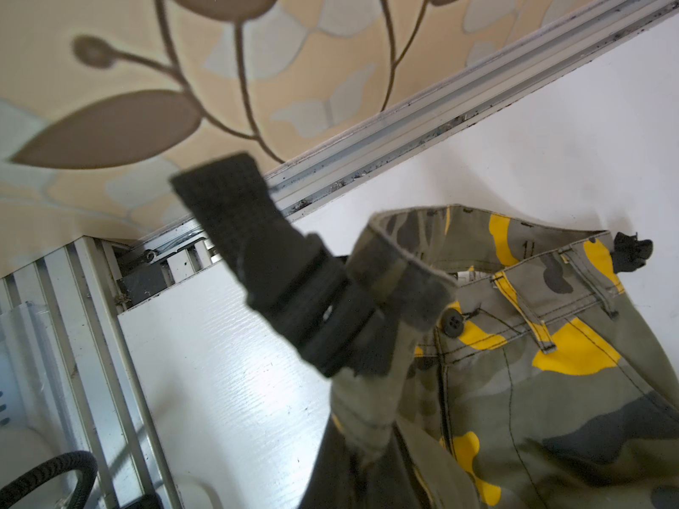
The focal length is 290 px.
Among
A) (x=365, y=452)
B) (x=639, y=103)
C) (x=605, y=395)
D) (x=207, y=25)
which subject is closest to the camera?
(x=365, y=452)

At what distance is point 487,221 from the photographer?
0.238 metres

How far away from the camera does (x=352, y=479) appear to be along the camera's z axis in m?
0.062

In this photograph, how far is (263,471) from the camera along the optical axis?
0.240 m

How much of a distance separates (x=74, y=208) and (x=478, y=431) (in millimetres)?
357

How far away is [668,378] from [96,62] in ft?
1.399

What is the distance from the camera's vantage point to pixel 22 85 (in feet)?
0.509

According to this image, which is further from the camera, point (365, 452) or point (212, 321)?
point (212, 321)

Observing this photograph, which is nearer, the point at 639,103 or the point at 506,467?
the point at 506,467

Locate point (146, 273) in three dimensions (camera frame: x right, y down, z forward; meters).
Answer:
(-0.189, 0.018, 0.295)

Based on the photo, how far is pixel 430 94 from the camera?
31.7 centimetres

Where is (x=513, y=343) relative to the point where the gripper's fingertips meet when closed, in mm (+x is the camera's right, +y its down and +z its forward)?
(133, 15, 122)

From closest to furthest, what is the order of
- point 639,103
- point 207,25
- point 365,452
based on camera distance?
point 365,452 → point 207,25 → point 639,103

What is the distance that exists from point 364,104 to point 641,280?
0.297 m

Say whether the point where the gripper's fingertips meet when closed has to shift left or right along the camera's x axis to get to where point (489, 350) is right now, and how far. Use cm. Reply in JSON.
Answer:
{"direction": "right", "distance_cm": 11.4}

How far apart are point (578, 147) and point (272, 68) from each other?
0.278 m

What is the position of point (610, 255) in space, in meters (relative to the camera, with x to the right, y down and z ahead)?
(0.231, 0.001, 0.226)

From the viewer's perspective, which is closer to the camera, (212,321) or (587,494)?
(587,494)

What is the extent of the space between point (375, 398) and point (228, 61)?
0.686ft

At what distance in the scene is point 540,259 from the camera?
0.226m

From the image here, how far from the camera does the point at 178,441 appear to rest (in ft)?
0.820

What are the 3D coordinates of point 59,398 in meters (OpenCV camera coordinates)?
(-0.238, 0.115, 0.260)

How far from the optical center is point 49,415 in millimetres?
256

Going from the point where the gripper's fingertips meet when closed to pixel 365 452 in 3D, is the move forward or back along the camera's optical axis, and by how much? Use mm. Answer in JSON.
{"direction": "back", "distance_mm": 27}

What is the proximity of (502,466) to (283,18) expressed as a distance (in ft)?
1.052

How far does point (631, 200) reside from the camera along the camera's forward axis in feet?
0.788

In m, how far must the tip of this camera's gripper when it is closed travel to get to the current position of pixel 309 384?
0.164
